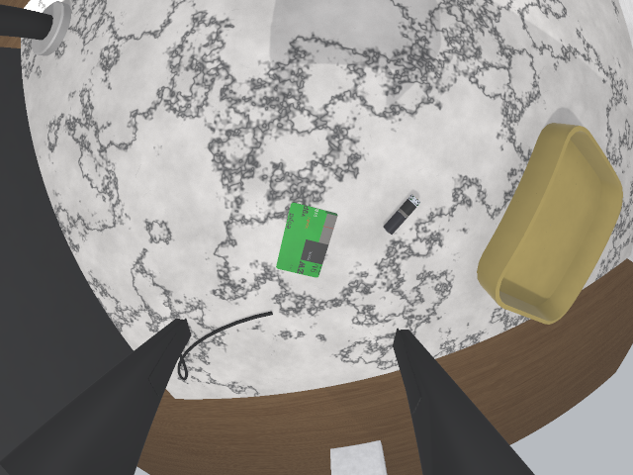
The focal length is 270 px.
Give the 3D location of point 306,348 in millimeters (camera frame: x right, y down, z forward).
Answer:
(-16, 167, 379)

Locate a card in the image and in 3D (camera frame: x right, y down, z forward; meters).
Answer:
[306,239], at (-0.012, 0.003, 0.310)

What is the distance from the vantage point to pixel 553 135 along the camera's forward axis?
230 millimetres

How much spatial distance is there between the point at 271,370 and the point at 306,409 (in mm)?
1567

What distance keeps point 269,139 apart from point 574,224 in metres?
0.49

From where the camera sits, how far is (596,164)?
242mm

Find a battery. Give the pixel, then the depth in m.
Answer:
(402, 214), 0.286 m

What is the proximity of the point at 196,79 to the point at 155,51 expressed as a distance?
0.237ft

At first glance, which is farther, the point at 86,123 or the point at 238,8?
the point at 86,123

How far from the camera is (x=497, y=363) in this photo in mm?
1520

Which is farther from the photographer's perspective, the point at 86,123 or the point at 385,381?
the point at 385,381

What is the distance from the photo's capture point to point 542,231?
30.6 cm

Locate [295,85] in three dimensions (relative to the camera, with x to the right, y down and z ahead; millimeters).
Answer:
(-22, -156, 245)

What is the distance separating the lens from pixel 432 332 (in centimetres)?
37.3

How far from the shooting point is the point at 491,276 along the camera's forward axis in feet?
0.97

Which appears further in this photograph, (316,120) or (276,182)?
(276,182)

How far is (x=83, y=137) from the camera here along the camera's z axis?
0.25 m

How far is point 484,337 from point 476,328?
0.04m

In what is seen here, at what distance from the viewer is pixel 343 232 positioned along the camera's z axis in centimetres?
30.8

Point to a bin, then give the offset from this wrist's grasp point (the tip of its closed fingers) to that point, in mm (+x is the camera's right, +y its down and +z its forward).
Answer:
[557, 228], offset (392, -53, 206)
